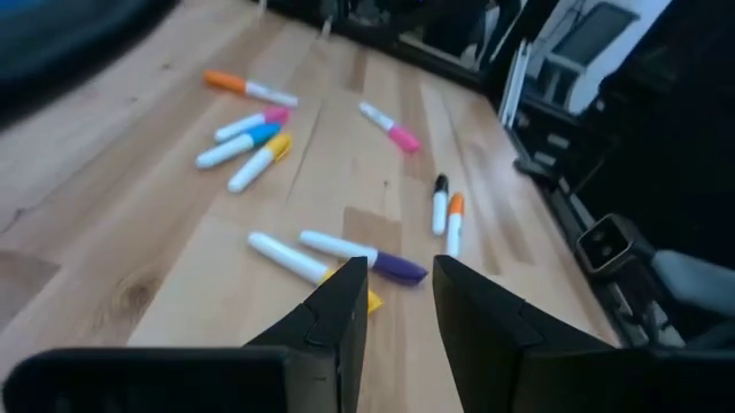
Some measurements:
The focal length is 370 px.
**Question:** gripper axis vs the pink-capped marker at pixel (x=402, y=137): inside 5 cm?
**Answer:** yep

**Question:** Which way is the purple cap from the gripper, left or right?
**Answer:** right

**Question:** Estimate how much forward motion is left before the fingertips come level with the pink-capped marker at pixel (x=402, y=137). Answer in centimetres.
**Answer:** 31 cm

